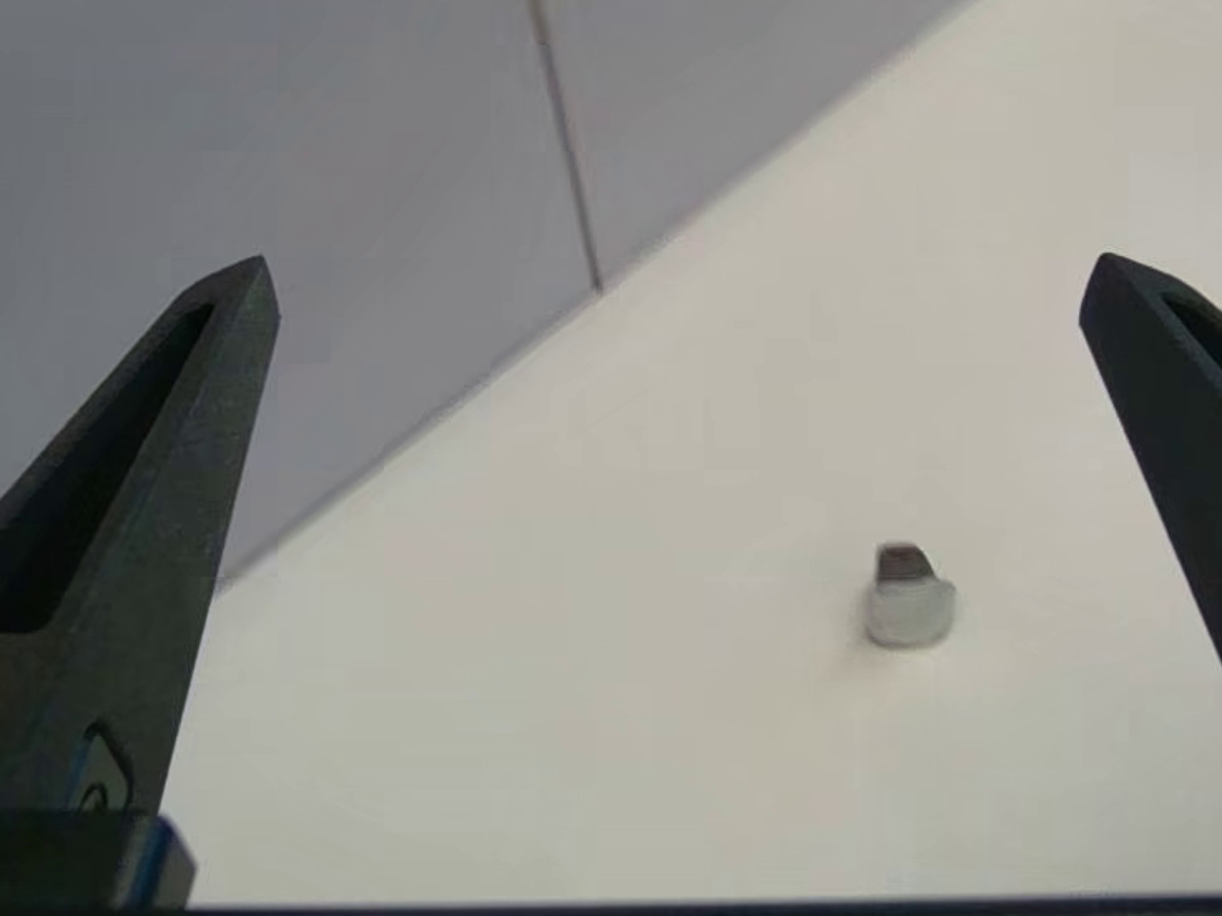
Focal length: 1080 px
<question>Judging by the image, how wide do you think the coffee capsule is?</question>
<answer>It's about 1.3 inches across.</answer>
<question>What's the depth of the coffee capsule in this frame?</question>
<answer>I'd estimate 15.0 inches.</answer>
